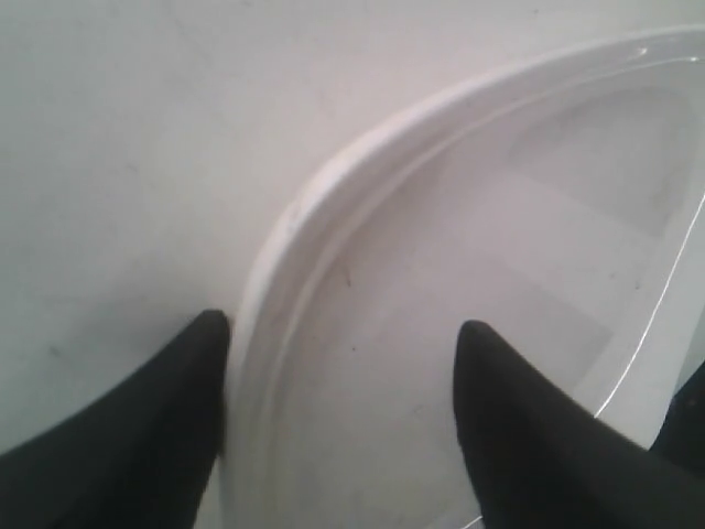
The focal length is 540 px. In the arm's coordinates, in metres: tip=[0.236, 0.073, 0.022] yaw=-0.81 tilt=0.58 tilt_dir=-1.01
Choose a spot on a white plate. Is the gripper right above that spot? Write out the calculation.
White plate: pixel (527, 203)
Where the gripper would land: (304, 336)
Gap right in the image ~ 0.077 m
Gap up in the image ~ 0.020 m
Image right, in the arm's axes = (cos(yaw), sin(yaw)) = (cos(-0.81), sin(-0.81)) = (0.689, -0.724)
Image up, in the arm's axes = (-sin(yaw), cos(yaw)) = (0.724, 0.689)
Move = gap right * image right + gap up * image up = 0.077 * (0.689, -0.724) + 0.020 * (0.724, 0.689) = (0.068, -0.042) m
Target = tip + move = (0.236, 0.073) + (0.068, -0.042) = (0.304, 0.031) m
Length of the move = sqrt(0.068**2 + (-0.042)**2) = 0.080 m
Lined up (within 0.02 m)? 0.080 >= 0.02, so no
